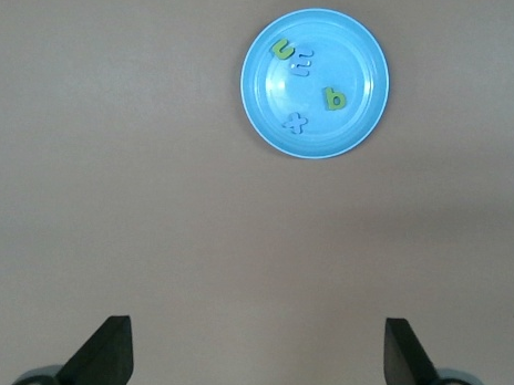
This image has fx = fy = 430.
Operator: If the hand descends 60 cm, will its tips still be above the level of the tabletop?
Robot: no
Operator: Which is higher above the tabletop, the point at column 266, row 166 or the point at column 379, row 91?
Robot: The point at column 379, row 91 is higher.
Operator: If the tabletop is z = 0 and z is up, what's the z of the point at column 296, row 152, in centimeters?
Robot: It's 2.2 cm up.
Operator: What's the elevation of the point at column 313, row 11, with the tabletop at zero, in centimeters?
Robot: It's 2.5 cm up.
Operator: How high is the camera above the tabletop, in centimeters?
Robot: It's 61.8 cm up.
